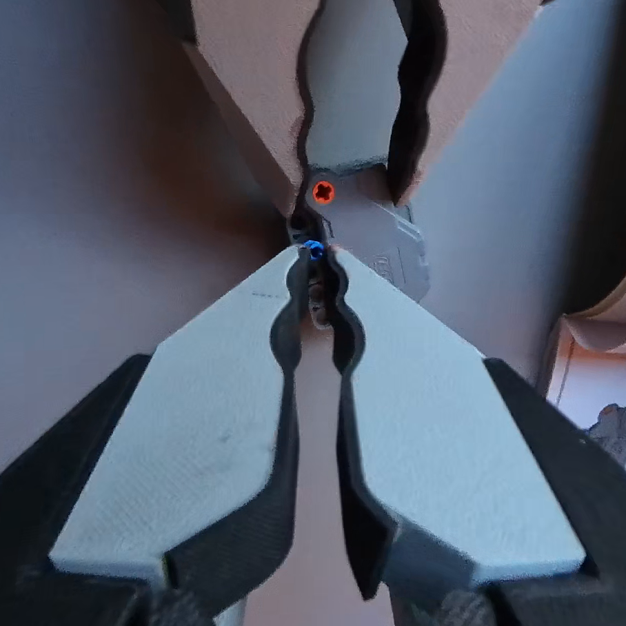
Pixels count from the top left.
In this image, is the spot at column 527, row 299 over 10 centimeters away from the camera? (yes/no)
Yes.

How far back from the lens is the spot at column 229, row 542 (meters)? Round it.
0.07 meters.

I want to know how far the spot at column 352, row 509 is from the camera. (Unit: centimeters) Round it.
7 centimeters.

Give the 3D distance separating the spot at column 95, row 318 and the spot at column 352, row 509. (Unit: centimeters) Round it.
13 centimeters.

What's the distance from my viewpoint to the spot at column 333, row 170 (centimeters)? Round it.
16 centimeters.

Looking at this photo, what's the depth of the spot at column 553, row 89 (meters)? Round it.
0.18 meters.

